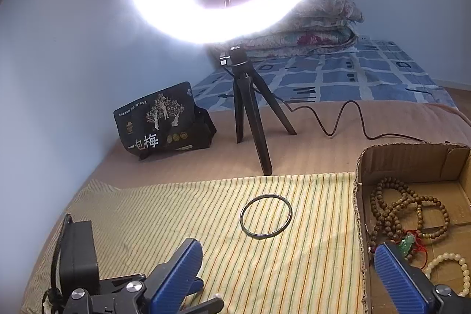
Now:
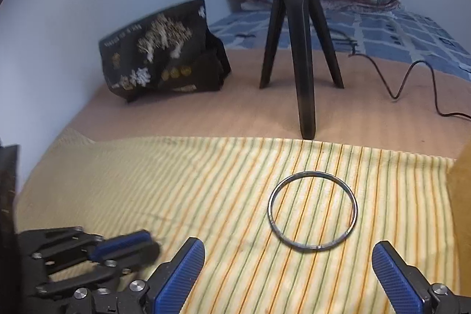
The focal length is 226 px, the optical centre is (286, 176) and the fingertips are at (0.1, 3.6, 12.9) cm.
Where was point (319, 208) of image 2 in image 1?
[269, 214]
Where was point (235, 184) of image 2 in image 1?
[221, 207]
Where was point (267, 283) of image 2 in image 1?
[239, 257]
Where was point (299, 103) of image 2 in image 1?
[258, 153]
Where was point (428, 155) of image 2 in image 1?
[347, 172]
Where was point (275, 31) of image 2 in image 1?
[239, 104]
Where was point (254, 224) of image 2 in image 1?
[232, 228]
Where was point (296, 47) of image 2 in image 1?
[250, 117]
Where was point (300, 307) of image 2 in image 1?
[256, 268]
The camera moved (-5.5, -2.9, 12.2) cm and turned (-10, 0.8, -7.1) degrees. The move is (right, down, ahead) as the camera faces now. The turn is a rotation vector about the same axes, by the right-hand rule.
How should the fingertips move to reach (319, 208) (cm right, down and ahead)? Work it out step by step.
Same point in image 1: (269, 214)
Lens distortion: small
With the camera's turn undone = (269, 214) rotated by (10, -0.8, 7.1) degrees = (264, 172)
Parallax in x = 264 − 319 = -55 px
Pixels from centre = 264 − 286 = -22 px
Depth = (focal length × move right − pixels from centre × move ahead) / parallax = (226 × (-5.5) − (-22) × 12.2) / (-55) = (-1243 − (-268.4)) / (-55) = -974.6 / (-55) = 17.7 cm
Right of the camera = (x − centre x) × depth / focal length = (319 − 286) × 17.7 / 226 = 2.6 cm
Down from the camera = (y − centre y) × depth / focal length = (208 − 176) × 17.7 / 226 = 2.5 cm
Offset = (right, down, depth) − fingertips = (2.6, 2.5, 17.7) − (0.1, 3.6, 12.9) = (2.5, -1.1, 4.8) cm
Between the fingers? no
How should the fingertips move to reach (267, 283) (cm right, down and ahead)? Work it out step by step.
Same point in image 1: (239, 257)
Lens distortion: small
With the camera's turn undone = (239, 257) rotated by (10, -0.8, 7.1) degrees = (231, 209)
Parallax in y = 209 − 283 = -74 px
Pixels from centre = 209 − 176 = 33 px
Depth = (focal length × move down − pixels from centre × move ahead) / parallax = (226 × (-2.9) − 33 × 12.2) / (-74) = (-655.4 − 402.6) / (-74) = -1058 / (-74) = 14.3 cm
Right of the camera ≈ -1.3 cm
Down from the camera ≈ 7.3 cm
Offset = (right, down, depth) − fingertips = (-1.3, 7.3, 14.3) − (0.1, 3.6, 12.9) = (-1.4, 3.7, 1.4) cm
Between the fingers? no
